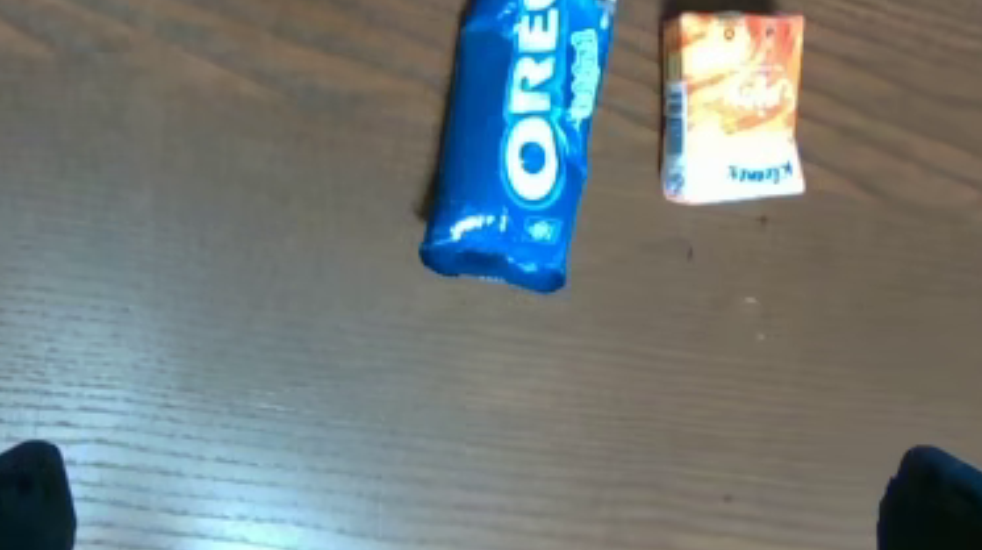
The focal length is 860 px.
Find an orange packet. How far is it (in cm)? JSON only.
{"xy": [733, 53], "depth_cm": 33.1}
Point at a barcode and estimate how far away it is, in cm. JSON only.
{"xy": [672, 88], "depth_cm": 33.8}
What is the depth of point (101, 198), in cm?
30.0
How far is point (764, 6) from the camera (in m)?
0.367
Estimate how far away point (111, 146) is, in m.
0.299
